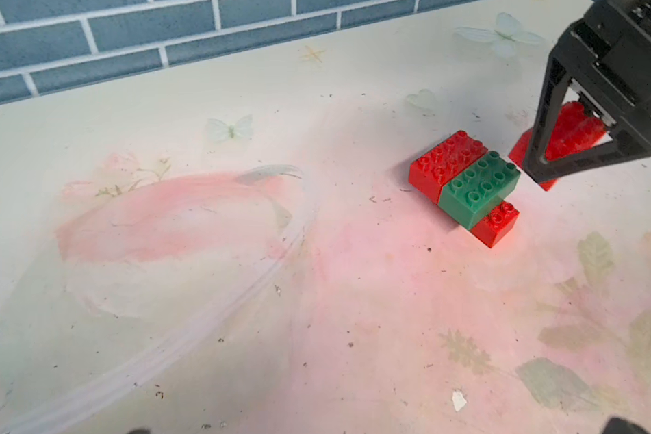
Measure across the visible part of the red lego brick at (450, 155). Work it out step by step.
Real size ≈ 6.2 cm
Endpoints: (418, 189), (469, 137)
Apparent size = √((469 - 418)² + (189 - 137)²) = 73 px
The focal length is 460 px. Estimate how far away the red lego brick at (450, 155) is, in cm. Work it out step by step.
Distance = focal length · real size / apparent size = 460 · 6.2 / 73 = 39.1 cm
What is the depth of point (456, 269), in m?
0.341
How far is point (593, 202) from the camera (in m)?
0.402
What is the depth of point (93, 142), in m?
0.385
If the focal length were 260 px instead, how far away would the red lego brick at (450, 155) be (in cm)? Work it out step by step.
Distance = focal length · real size / apparent size = 260 · 6.2 / 73 = 22.1 cm
